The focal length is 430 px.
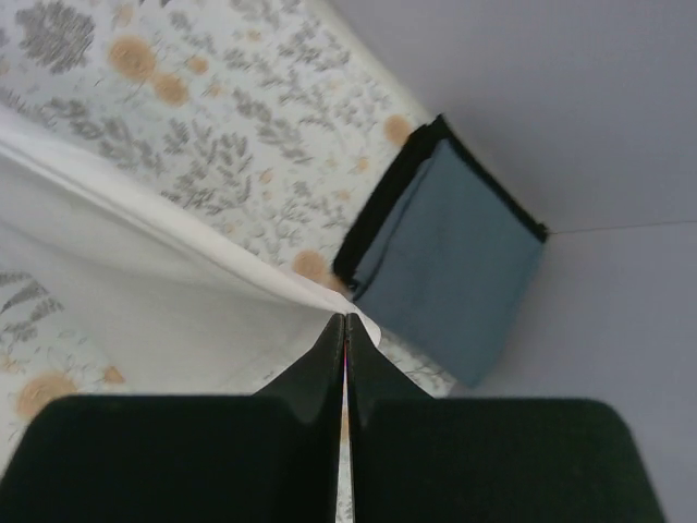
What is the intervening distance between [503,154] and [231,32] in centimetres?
35.3

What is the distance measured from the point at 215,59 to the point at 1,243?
0.837 feet

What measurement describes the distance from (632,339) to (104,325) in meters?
0.52

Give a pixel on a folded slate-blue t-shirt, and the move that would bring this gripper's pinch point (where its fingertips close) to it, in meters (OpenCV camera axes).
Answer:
(457, 262), offset (0.125, -0.024, 0.335)

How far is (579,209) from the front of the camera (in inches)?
22.03

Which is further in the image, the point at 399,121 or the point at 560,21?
the point at 399,121

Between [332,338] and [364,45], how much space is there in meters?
0.48

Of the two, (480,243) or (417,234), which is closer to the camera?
(417,234)

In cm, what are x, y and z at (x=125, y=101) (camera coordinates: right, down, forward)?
(-20.7, -15.2, 39.3)

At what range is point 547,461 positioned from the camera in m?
0.03

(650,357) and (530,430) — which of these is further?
(650,357)

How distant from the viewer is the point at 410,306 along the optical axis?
454 millimetres

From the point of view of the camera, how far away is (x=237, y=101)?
1.436 ft

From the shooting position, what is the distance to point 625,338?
454mm

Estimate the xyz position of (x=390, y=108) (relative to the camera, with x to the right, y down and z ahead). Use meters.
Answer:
(0.050, -0.192, 0.519)

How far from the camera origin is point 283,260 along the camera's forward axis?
0.46 m

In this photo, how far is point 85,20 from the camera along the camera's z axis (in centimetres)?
37.9

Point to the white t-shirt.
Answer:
[163,272]

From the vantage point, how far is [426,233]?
47.4cm
